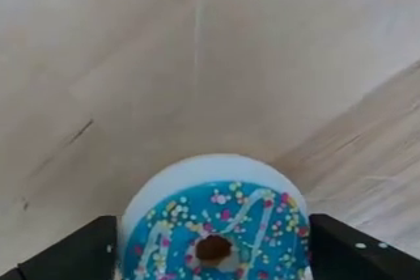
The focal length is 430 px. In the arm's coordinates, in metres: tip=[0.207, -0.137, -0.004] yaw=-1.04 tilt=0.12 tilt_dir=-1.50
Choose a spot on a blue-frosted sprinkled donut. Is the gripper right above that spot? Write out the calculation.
Blue-frosted sprinkled donut: pixel (212, 259)
Spot straight below the gripper: (216, 236)
Gap right in the image ≈ -0.003 m
Gap up in the image ≈ -0.001 m
Image right, in the arm's axes = (cos(yaw), sin(yaw)) = (cos(-1.04), sin(-1.04)) = (0.506, -0.862)
Image up, in the arm's axes = (-sin(yaw), cos(yaw)) = (0.862, 0.506)
Move = gap right × image right + gap up × image up = -0.003 × (0.506, -0.862) + (-0.001) × (0.862, 0.506) = (-0.002, 0.002) m
Goal = tip + move = (0.207, -0.137) + (-0.002, 0.002) = (0.205, -0.135) m
Length of the move = √((-0.002)² + 0.002²) = 0.003 m
Lined up (within 0.02 m)? 0.003 < 0.02, so yes
